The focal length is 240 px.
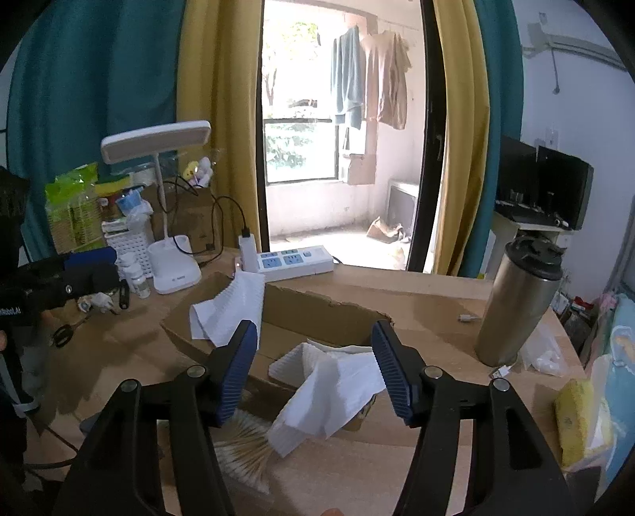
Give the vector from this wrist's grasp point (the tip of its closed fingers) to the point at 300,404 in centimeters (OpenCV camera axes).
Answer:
(-0.9, 5.1, 0.0)

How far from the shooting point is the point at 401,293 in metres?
0.415

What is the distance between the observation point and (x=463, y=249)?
0.896 metres

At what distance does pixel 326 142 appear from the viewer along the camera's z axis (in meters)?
2.180

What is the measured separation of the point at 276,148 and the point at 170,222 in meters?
1.946

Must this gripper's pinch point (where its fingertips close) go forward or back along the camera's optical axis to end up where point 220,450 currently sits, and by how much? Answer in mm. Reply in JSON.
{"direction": "forward", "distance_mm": 29}

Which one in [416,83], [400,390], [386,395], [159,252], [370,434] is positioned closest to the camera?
[400,390]

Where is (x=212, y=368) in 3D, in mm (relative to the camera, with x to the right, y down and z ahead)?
(-38, 41, 81)

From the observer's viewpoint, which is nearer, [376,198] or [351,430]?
[351,430]

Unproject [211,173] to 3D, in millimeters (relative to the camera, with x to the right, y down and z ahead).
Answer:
(-225, -190, 484)

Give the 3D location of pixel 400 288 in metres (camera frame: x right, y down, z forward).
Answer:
(0.159, 0.053, 0.428)

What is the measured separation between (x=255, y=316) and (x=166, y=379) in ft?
0.507

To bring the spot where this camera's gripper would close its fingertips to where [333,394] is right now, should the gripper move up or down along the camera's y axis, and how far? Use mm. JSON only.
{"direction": "down", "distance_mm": 57}

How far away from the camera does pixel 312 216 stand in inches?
97.23

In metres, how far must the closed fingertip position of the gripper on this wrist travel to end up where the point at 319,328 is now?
0.193

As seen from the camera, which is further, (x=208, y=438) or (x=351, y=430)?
(x=351, y=430)

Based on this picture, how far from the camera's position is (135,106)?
1.437 feet

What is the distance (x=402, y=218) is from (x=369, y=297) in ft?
7.158

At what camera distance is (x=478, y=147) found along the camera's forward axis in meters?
0.712

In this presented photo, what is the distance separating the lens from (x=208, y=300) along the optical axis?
1.041 ft

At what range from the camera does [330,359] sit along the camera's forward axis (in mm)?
164

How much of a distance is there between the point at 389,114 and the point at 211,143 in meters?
1.288

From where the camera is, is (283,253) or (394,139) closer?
(283,253)

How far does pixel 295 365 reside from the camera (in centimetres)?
23.9

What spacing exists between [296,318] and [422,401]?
0.874 feet

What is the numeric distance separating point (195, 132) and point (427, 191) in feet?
3.660

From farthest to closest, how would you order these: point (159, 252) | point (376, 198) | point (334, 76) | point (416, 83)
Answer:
1. point (376, 198)
2. point (334, 76)
3. point (416, 83)
4. point (159, 252)
